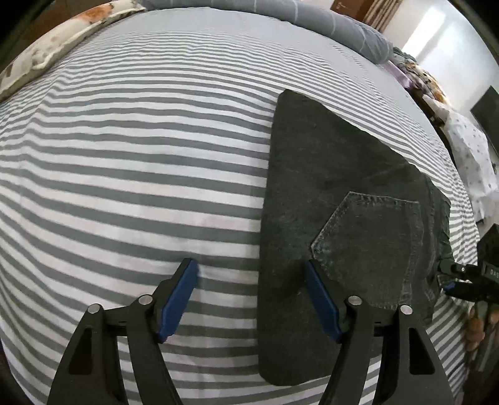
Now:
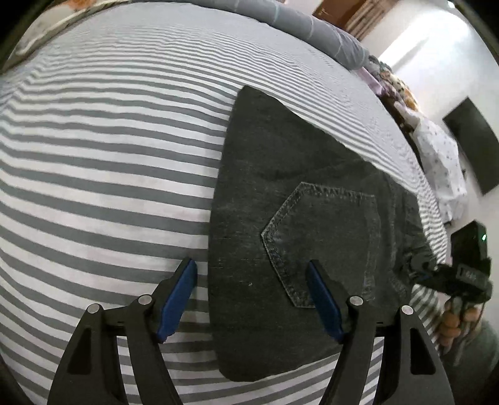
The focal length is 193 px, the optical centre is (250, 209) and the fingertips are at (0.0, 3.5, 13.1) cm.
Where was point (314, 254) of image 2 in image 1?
[359, 264]
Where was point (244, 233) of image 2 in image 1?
[296, 245]
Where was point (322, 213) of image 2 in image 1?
[369, 223]
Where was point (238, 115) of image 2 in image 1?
[283, 121]
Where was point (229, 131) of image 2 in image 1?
[273, 139]
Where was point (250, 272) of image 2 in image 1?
[299, 282]
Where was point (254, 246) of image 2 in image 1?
[305, 257]
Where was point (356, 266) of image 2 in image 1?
[396, 274]
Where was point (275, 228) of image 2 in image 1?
[324, 239]
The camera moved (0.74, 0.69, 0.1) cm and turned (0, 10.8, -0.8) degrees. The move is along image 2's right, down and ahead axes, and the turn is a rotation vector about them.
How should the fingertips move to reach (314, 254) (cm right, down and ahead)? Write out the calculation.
Match in image 1: (359, 264)
Lens distortion: too large to triangulate
Estimated depth ≈ 14.0 cm
Right of the camera ≈ 4.9 cm
Down from the camera ≈ 3.4 cm
Offset = (right, down, depth) − fingertips = (4.9, 3.4, 14.0) − (0.0, 3.5, 13.1) = (4.9, -0.1, 0.9) cm
Between the fingers? maybe
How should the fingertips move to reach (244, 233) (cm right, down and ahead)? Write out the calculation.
Match in image 1: (296, 245)
Lens distortion: too large to triangulate
Estimated depth ≈ 12.5 cm
Right of the camera = (x − centre x) × depth ÷ focal length = (244 − 250) × 12.5 ÷ 193 = -0.4 cm
Down from the camera = (y − centre y) × depth ÷ focal length = (233 − 209) × 12.5 ÷ 193 = 1.6 cm
Offset = (right, down, depth) − fingertips = (-0.4, 1.6, 12.5) − (0.0, 3.5, 13.1) = (-0.4, -1.9, -0.6) cm
Between the fingers? no
